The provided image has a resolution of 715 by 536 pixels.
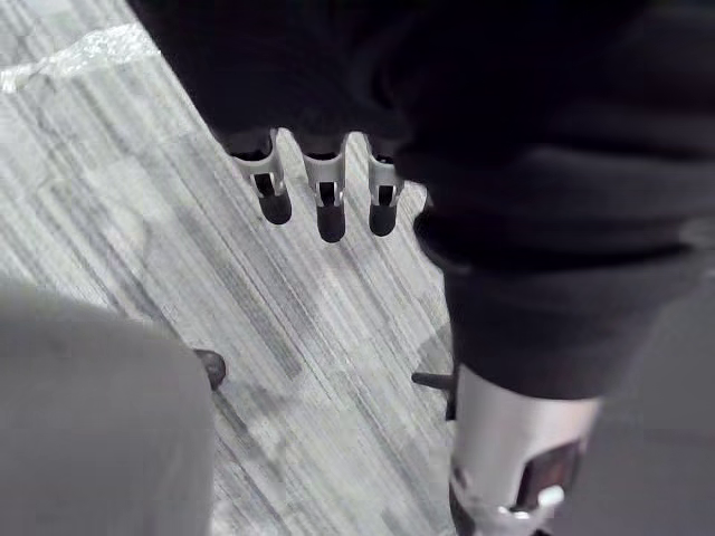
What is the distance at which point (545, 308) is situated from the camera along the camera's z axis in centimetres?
6.6

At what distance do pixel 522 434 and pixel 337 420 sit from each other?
1.880 feet

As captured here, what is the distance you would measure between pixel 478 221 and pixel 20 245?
0.592 meters

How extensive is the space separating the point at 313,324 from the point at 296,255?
4.93 inches

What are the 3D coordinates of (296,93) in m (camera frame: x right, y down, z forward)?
(-0.016, -0.042, 0.076)

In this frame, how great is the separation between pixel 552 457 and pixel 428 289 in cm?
63.4

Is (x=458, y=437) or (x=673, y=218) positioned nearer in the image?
(x=673, y=218)

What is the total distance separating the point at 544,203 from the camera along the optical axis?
0.060 m

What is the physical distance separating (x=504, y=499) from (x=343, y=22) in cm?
13.1

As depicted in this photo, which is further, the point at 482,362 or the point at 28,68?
the point at 28,68

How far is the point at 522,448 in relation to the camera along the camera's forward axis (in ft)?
0.289

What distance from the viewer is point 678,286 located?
67 mm

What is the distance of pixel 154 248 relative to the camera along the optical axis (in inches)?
19.60

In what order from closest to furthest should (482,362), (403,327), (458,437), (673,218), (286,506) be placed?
(673,218) → (482,362) → (458,437) → (286,506) → (403,327)

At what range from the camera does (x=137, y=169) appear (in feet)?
1.609

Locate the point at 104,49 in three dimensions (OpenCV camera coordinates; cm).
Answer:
(-37.3, -32.8, 47.9)

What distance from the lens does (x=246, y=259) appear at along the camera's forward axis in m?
0.552

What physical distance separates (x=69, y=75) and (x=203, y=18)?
593 mm

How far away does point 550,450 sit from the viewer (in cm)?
8.8

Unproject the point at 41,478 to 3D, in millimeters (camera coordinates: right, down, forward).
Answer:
(-138, 84, 143)

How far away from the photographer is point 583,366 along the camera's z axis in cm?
7.3

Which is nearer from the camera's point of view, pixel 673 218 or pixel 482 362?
pixel 673 218

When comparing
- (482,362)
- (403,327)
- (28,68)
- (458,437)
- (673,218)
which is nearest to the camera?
(673,218)
